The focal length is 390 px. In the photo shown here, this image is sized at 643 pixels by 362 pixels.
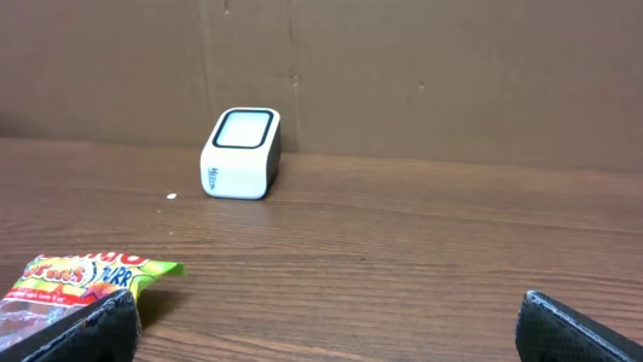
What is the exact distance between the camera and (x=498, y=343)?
0.311 m

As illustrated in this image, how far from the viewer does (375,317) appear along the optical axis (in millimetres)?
338

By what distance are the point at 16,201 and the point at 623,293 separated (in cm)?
71.4

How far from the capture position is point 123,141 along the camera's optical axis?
0.727 meters

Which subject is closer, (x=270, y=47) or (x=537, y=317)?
(x=537, y=317)

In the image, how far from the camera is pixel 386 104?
1.978 ft

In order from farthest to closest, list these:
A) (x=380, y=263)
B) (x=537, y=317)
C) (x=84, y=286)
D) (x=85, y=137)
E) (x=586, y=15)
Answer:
(x=85, y=137), (x=586, y=15), (x=380, y=263), (x=84, y=286), (x=537, y=317)

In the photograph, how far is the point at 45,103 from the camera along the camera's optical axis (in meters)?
0.725

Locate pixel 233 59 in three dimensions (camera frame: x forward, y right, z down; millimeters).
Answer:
(618, -139, -192)

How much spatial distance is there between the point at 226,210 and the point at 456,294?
11.42 inches

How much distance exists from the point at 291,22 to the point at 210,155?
235 millimetres

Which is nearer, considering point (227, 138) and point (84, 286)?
point (84, 286)

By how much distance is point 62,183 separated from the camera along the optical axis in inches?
22.70

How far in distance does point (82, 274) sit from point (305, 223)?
23.1 cm

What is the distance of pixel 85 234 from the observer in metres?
0.459

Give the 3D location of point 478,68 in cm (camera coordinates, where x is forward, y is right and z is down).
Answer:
(55.3, 22.4, -16.1)

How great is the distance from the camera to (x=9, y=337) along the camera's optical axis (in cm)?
28.9

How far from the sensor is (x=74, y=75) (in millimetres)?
687

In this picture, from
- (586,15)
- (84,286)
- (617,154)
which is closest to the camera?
(84,286)

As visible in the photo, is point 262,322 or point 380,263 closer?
point 262,322

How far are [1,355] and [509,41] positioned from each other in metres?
0.601

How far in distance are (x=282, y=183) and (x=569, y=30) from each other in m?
0.441

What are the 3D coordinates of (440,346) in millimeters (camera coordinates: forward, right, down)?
(308, 93, 129)
